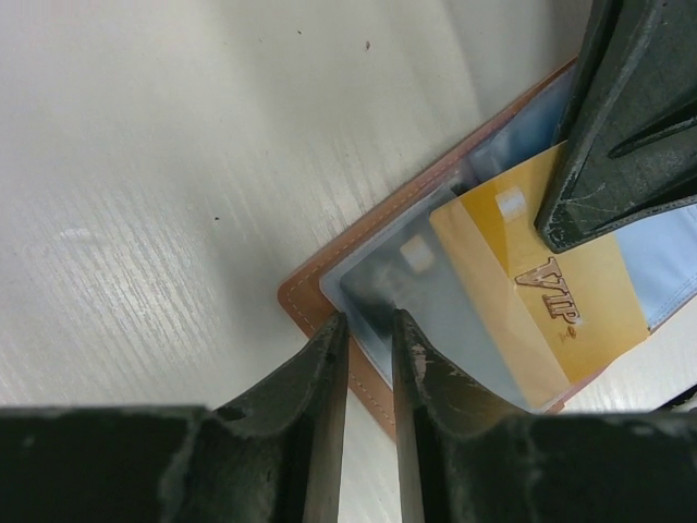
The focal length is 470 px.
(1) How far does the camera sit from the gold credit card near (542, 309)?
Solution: 16 cm from the camera.
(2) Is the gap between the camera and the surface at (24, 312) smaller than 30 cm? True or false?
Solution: True
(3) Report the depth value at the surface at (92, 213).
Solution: About 14 cm.
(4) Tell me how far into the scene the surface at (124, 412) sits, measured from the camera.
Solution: About 3 cm.
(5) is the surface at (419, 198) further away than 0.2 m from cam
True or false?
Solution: False
